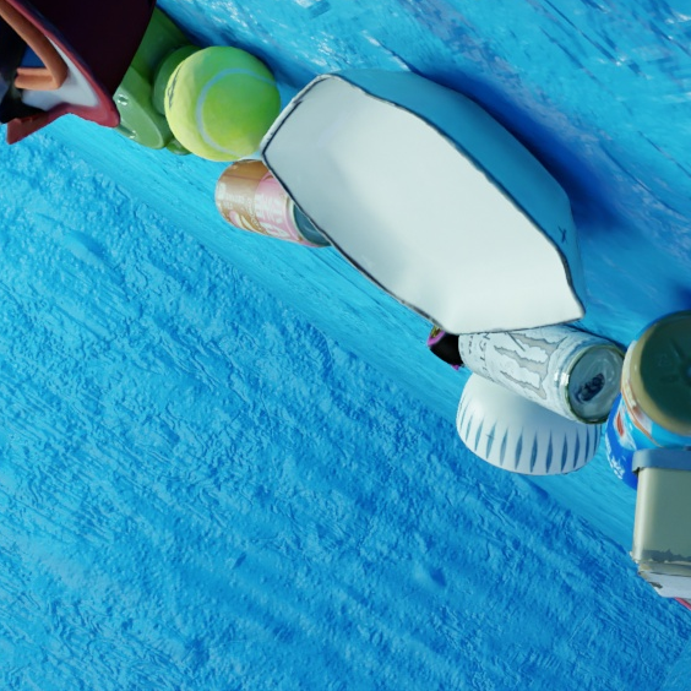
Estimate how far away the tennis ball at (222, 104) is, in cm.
64.3
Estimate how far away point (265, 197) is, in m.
0.818
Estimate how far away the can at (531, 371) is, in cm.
79.1
